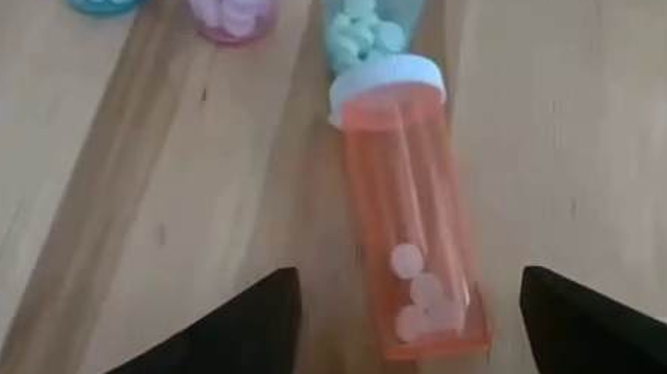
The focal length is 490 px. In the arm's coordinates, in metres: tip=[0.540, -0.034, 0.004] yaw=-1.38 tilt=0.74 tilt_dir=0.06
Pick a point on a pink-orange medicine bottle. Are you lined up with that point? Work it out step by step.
Pink-orange medicine bottle: pixel (416, 233)
Where the gripper would land if it went straight down: (416, 288)
Gap right in the image ≈ -0.001 m
Gap up in the image ≈ 0.012 m
Image right, in the arm's axes = (cos(yaw), sin(yaw)) = (cos(-1.38), sin(-1.38)) = (0.190, -0.982)
Image up, in the arm's axes = (-sin(yaw), cos(yaw)) = (0.982, 0.190)
Move = gap right × image right + gap up × image up = -0.001 × (0.190, -0.982) + 0.012 × (0.982, 0.190) = (0.012, 0.003) m
New position = tip + move = (0.540, -0.034) + (0.012, 0.003) = (0.552, -0.031) m
Distance to move = √(0.012² + 0.003²) = 0.012 m
Lined up (within 0.02 m)? 0.012 < 0.02, so yes
